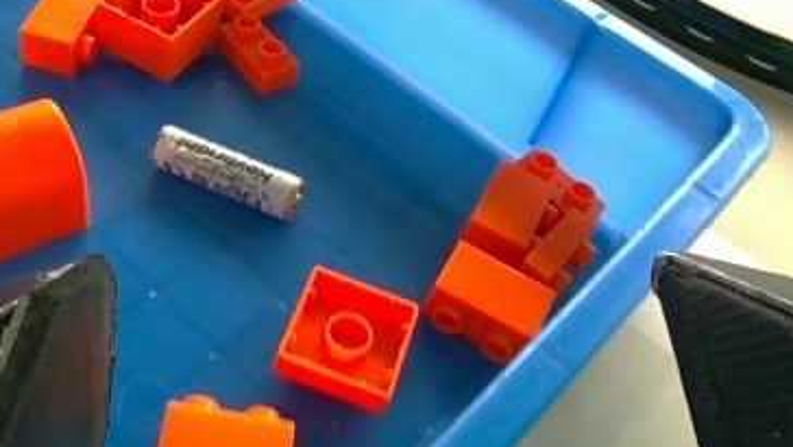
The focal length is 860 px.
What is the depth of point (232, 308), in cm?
23.2
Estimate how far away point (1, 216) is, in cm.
22.4
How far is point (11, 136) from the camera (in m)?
0.222
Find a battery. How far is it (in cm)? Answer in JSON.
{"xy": [227, 171], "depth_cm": 25.3}
